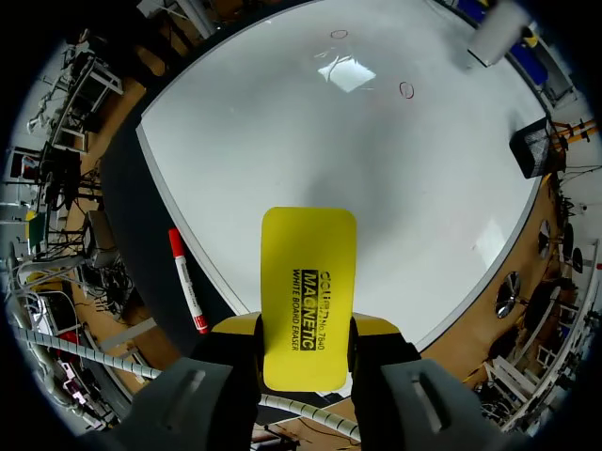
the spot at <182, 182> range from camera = 220 mm
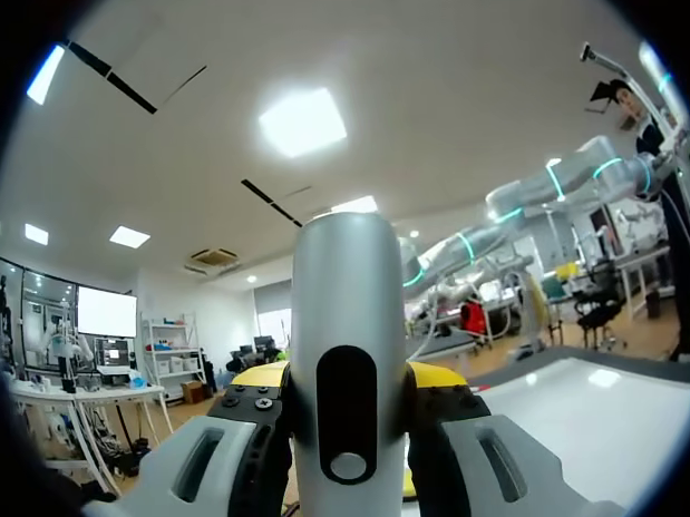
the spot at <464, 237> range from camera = 594 mm
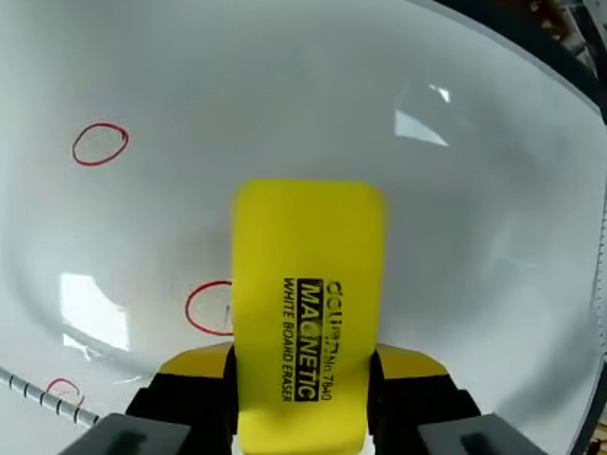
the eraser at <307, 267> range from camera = 89 mm
